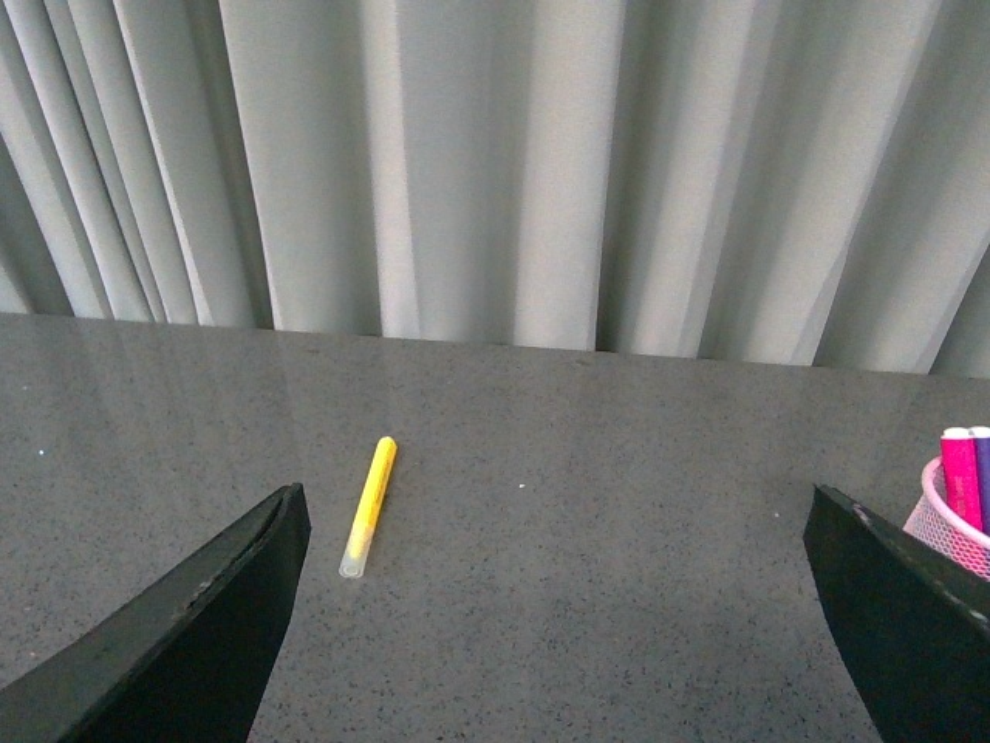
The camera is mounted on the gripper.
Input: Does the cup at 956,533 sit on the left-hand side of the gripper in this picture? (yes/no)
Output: no
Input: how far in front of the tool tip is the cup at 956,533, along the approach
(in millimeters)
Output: about 165 mm
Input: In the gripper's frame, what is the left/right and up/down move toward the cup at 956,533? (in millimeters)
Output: 239 mm right, 166 mm down
